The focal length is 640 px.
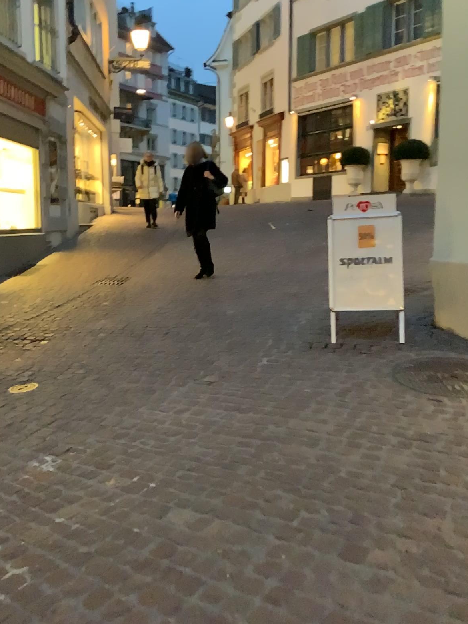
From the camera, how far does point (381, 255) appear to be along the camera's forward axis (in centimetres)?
473

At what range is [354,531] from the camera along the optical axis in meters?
2.32

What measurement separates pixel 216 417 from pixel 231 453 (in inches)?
18.8

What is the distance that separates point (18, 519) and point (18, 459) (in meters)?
0.58

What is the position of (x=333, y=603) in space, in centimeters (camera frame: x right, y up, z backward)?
(30, -88, -195)

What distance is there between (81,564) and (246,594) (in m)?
0.62

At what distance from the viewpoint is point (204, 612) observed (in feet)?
6.40

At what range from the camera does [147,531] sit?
2.43 metres

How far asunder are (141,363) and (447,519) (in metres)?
2.61

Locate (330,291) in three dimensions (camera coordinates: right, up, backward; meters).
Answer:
(0.72, 0.15, -4.76)

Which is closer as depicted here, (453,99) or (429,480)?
(429,480)

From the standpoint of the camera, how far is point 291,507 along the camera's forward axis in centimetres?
251

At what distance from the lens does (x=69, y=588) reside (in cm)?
213

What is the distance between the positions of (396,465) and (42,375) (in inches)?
101

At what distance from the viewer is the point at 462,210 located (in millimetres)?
4615

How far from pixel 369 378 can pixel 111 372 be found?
1.71 m

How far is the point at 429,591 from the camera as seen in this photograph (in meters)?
1.98

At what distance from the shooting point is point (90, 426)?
3476 mm

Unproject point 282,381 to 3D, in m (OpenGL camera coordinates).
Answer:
(0.30, -0.43, -3.97)
